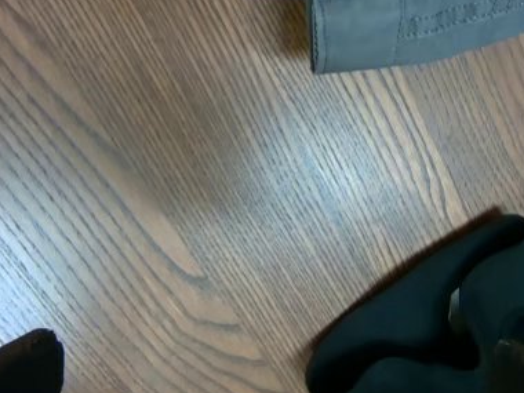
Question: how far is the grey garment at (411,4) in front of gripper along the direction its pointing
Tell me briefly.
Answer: Estimated 5.4 inches.

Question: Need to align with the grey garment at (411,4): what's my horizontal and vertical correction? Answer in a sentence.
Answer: Correction is 2.3 inches right and 2.4 inches up.

